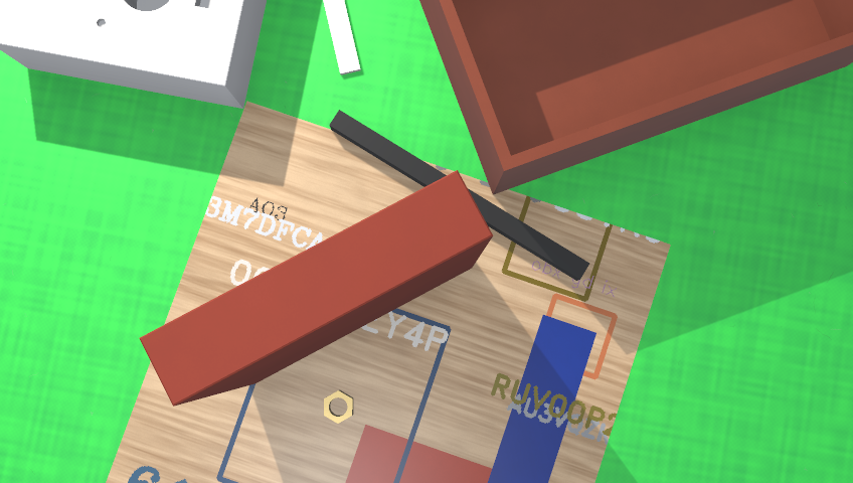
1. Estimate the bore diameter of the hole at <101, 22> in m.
0.006 m
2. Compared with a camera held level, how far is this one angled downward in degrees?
84°
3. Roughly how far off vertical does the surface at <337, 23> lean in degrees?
90°
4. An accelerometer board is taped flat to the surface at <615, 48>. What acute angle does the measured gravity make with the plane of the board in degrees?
90°
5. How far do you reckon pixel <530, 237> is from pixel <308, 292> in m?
0.239 m
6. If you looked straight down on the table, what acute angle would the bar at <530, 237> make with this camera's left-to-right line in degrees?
32°
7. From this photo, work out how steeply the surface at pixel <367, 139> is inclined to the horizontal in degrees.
0°
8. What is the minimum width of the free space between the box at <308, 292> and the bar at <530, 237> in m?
0.013 m
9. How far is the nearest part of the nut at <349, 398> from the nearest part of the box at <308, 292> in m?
0.031 m
